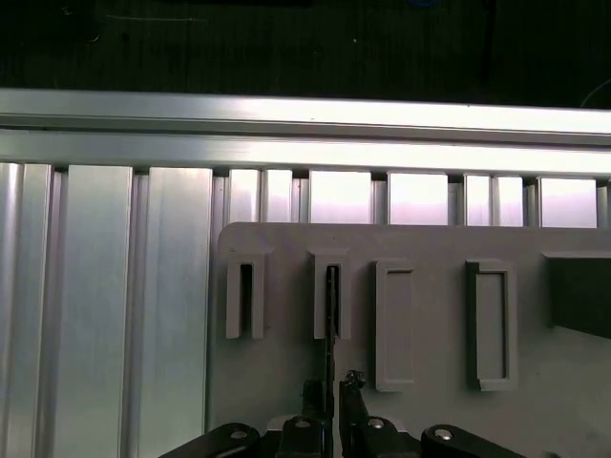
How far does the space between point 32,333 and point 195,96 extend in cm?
13.8

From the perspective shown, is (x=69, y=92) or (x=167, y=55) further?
(x=167, y=55)

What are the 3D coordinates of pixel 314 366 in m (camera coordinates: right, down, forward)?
(0.005, 0.063, 0.178)

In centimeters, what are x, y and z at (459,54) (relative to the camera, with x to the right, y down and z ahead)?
(43.3, -49.9, 104.3)

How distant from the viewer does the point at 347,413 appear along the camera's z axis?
12.6 centimetres

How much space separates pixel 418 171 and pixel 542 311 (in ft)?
0.301

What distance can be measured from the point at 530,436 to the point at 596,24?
4.455ft

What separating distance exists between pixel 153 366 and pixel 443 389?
0.456 feet

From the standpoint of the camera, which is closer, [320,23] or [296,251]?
[296,251]

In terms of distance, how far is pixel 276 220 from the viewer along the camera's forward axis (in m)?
0.186

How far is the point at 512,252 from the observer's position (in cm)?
18.4

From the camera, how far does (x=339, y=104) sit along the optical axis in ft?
0.624

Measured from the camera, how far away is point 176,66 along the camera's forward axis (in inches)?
39.19

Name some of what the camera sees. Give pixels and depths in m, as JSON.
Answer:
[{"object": "holder plate", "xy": [429, 244], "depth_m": 0.182}]

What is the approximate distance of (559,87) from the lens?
1060 mm

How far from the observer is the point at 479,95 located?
1.039m

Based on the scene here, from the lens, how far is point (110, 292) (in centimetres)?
18.1
